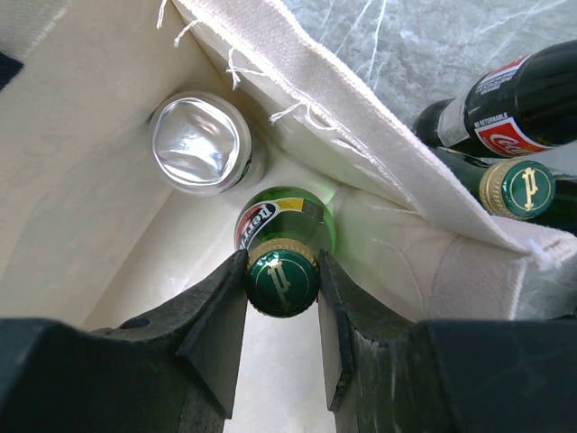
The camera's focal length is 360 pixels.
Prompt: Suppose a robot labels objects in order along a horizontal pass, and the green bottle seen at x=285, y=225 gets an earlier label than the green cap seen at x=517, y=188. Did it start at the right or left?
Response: Left.

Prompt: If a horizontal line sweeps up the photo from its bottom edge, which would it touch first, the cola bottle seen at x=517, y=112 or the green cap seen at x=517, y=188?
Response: The green cap.

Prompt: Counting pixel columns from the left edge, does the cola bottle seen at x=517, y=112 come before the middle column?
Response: No.

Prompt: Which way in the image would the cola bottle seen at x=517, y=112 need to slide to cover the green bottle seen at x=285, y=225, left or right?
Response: Left.

